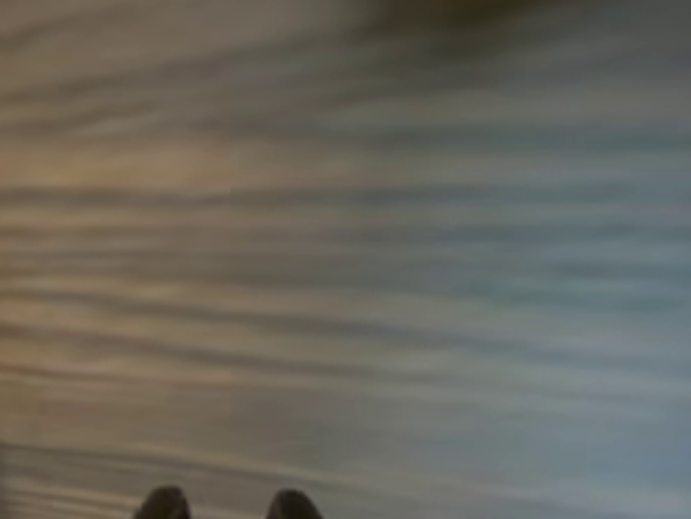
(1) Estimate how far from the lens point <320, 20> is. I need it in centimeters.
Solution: 11.4
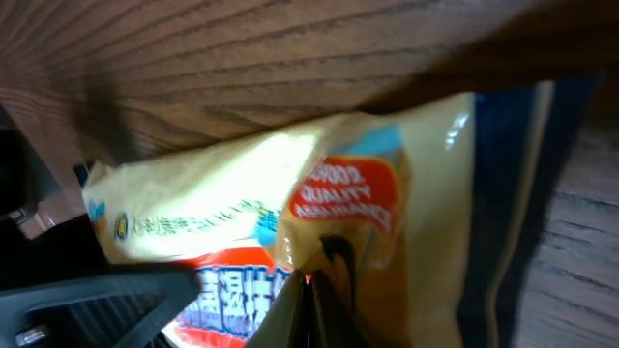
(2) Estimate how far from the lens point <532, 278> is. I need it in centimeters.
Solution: 8.3
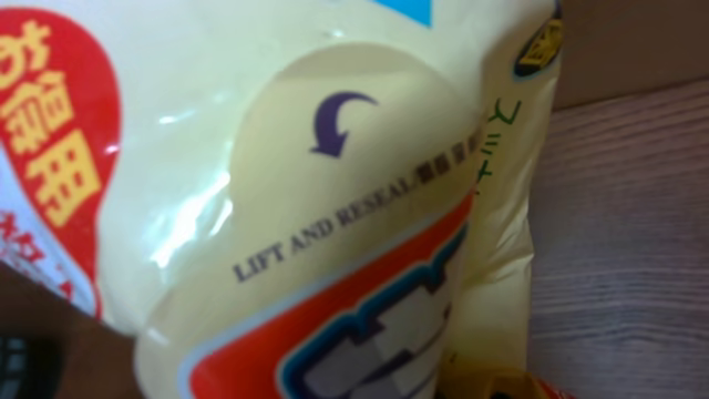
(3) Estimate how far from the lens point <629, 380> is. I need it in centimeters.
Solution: 20.9
